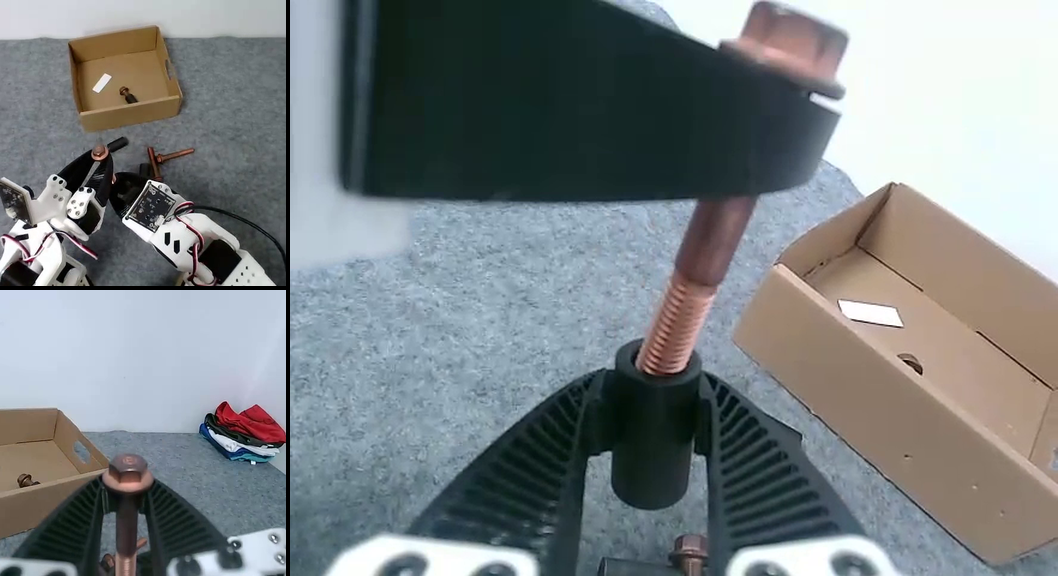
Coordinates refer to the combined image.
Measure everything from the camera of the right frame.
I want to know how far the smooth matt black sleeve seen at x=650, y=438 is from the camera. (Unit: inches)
approx. 4.7 in
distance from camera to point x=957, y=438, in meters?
approx. 0.266 m
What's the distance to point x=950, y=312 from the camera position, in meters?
approx. 0.433 m
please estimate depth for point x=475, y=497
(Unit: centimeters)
approx. 8.1 cm
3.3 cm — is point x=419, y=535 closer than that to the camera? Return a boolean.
false
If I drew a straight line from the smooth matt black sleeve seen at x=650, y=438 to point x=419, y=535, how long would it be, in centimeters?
approx. 5.6 cm
